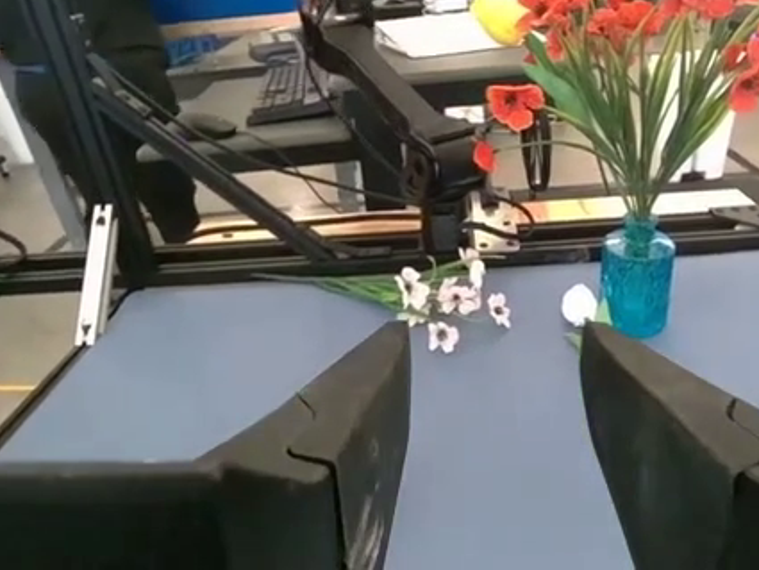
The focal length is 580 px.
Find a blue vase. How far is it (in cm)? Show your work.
Position in the image: (636, 247)
Opposite edges: (600, 275), (670, 280)
Apparent size = sqrt((670 - 600)^2 + (280 - 275)^2) = 70 px
Real size ≈ 5.9 cm
Distance = focal length * real size / apparent size = 580 * 5.9 / 70 = 48.9 cm
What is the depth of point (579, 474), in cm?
39.5
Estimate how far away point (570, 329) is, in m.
0.540
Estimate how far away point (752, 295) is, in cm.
56.3
